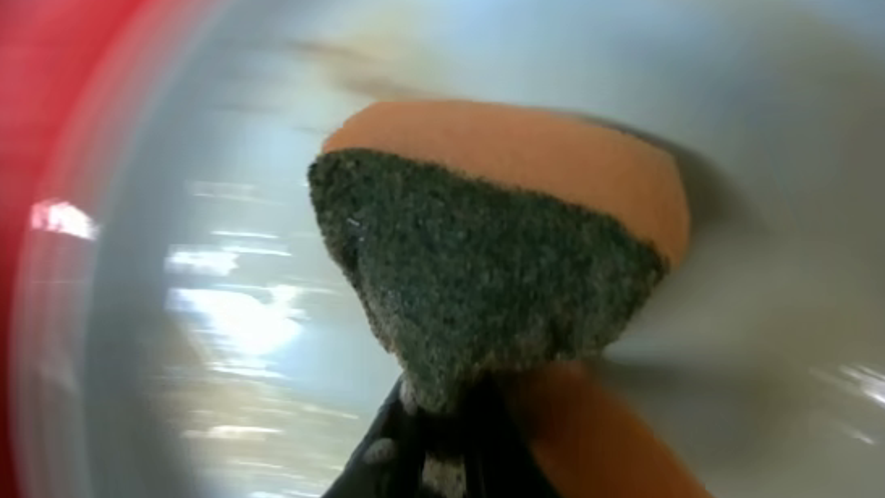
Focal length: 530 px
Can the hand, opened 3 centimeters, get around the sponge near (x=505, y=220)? Nope.
